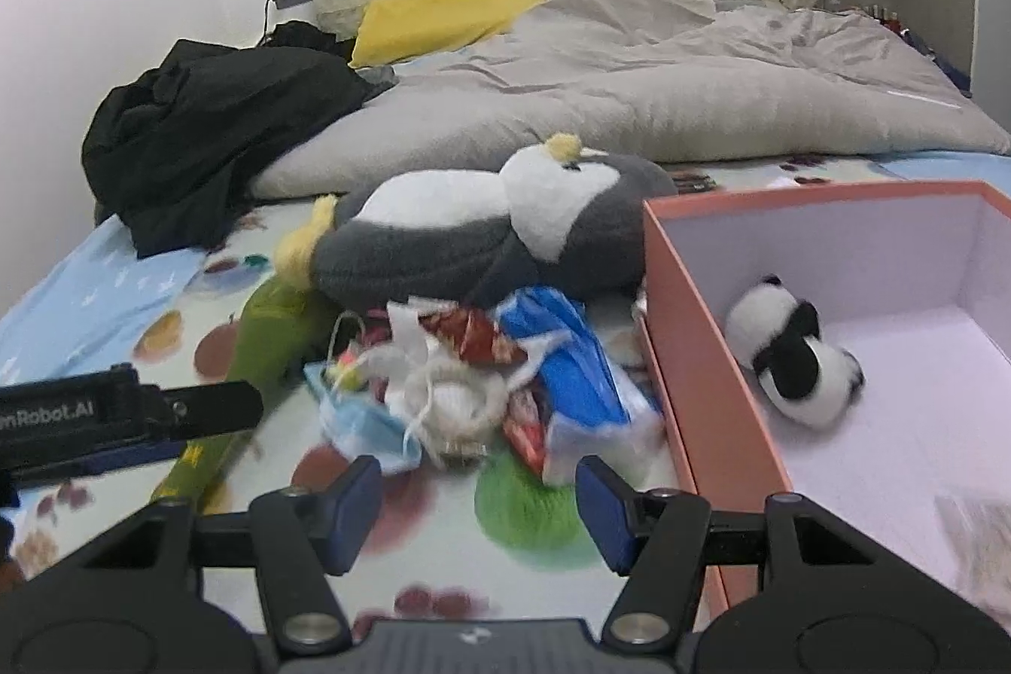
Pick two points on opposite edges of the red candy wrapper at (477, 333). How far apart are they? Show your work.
True size ~ 3.3 cm
Opposite edges: (457, 357), (490, 318)
Size in the image = sqrt((490 - 457)**2 + (357 - 318)**2) = 51 px
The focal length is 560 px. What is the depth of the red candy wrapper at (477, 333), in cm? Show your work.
Depth = focal length * true size / size in the image = 560 * 3.3 / 51 = 36.2 cm
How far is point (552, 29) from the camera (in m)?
1.008
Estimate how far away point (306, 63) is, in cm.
86.1
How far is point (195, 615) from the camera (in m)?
0.054
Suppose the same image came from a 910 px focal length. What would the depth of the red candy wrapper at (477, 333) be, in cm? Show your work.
Depth = focal length * true size / size in the image = 910 * 3.3 / 51 = 58.9 cm
